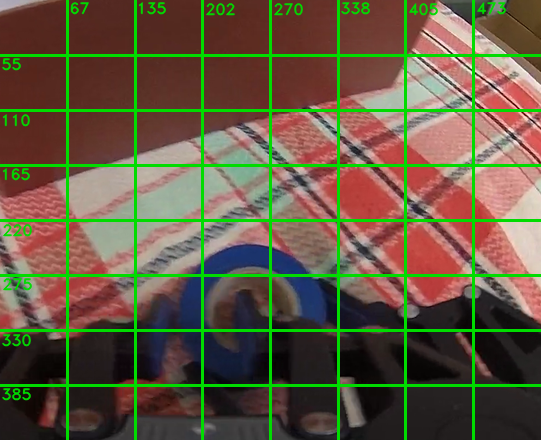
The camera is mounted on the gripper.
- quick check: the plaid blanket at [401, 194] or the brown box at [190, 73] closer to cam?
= brown box
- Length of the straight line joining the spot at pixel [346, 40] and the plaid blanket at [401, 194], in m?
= 0.091
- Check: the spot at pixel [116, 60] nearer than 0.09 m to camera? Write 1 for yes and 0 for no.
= 0
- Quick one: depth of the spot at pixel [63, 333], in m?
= 0.144
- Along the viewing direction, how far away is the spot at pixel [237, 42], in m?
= 0.172
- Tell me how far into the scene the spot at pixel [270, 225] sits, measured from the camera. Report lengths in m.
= 0.192
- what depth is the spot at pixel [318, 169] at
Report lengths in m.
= 0.222
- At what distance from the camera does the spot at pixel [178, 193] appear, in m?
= 0.194
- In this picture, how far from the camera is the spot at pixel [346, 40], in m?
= 0.213
